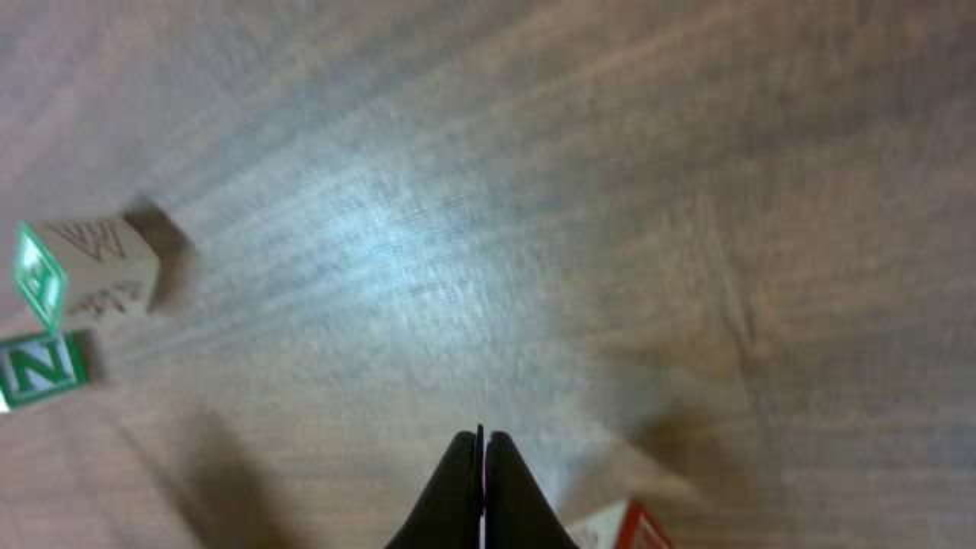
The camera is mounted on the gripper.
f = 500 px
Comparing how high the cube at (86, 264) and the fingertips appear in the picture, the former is higher.
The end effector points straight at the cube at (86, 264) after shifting 5.2 in left and 0.3 in up.
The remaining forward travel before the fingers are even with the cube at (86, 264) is 3.0 in.
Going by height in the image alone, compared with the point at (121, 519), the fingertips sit higher.
